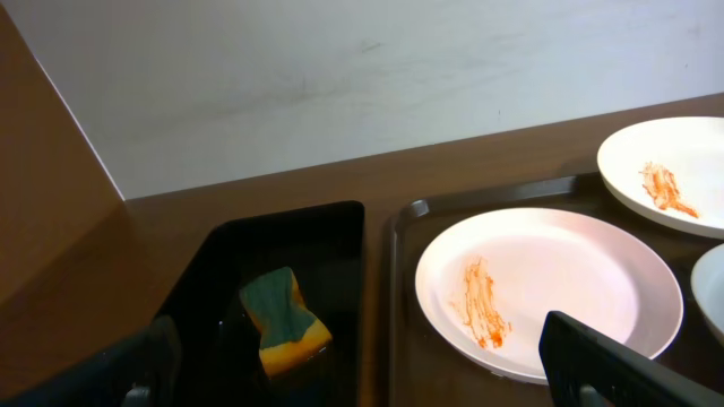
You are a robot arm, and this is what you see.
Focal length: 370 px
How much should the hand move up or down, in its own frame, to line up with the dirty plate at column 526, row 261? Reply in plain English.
The up/down offset of the dirty plate at column 526, row 261 from the tool axis, in the end effector's frame, is 12.0 cm down.

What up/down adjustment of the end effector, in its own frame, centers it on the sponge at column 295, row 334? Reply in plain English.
The up/down move of the end effector in its own frame that lines it up with the sponge at column 295, row 334 is 14.4 cm down.

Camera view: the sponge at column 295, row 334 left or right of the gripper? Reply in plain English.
From the hand's current position, the sponge at column 295, row 334 is to the left.

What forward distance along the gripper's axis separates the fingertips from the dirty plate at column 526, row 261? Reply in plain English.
Measured along the approach axis, the fingertips are short of the dirty plate at column 526, row 261 by 20.5 cm.

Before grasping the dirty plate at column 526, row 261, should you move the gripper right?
yes

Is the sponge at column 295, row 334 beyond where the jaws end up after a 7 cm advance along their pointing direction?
yes

